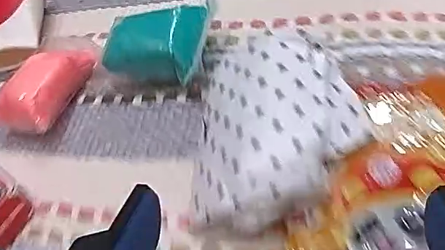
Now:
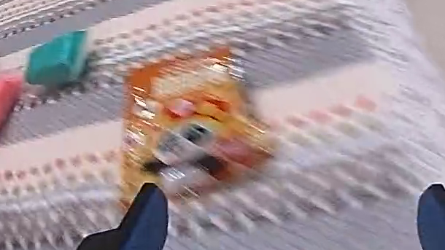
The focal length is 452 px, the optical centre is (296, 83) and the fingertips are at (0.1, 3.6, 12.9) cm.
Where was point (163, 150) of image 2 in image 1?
[360, 243]
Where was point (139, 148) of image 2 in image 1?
[319, 230]
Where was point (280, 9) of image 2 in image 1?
out of view
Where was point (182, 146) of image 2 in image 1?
[393, 241]
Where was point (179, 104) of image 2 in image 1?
[382, 164]
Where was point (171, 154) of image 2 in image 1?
out of view
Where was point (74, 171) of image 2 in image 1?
[186, 240]
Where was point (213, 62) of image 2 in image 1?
[429, 103]
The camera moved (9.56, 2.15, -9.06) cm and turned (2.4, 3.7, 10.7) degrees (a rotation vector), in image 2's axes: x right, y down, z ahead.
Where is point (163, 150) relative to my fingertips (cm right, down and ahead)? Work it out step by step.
Match in image 1: (360, 243)
Lens distortion: small
With the camera's turn undone = (360, 243) rotated by (-2.4, -3.7, -10.7) degrees = (362, 251)
Parallax in x = 362 - 163 = 199 px
Pixels from centre = 362 - 296 = 66 px
Depth = (focal length · move right - pixels from centre · move ahead) / parallax = (452 · 9.56 - 66 · (-9.06)) / 199 = (4321.12 - (-597.96)) / 199 = 4919.08 / 199 = 24.7 cm
Right of the camera ≈ -7.6 cm
Down from the camera ≈ 3.8 cm
From the fingertips = (right, down, depth) - fingertips = (-7.6, 3.8, 24.7) - (0.1, 3.6, 12.9) = (-7.7, 0.2, 11.8) cm
Would closing now pinch that exact spot? no
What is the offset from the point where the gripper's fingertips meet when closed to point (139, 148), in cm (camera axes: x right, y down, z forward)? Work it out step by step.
Match in image 1: (319, 230)
Lens distortion: small
With the camera's turn undone = (319, 230) rotated by (-2.4, -3.7, -10.7) degrees = (319, 246)
Parallax in x = 319 - 139 = 180 px
Pixels from centre = 319 - 296 = 23 px
Depth = (focal length · move right - pixels from centre · move ahead) / parallax = (452 · 9.56 - 23 · (-9.06)) / 180 = (4321.12 - (-208.38)) / 180 = 4529.5 / 180 = 25.2 cm
Right of the camera ≈ -9.2 cm
Down from the camera ≈ 3.8 cm
From the fingertips = (right, down, depth) - fingertips = (-9.2, 3.8, 25.2) - (0.1, 3.6, 12.9) = (-9.3, 0.2, 12.3) cm
Would closing now pinch that exact spot? no
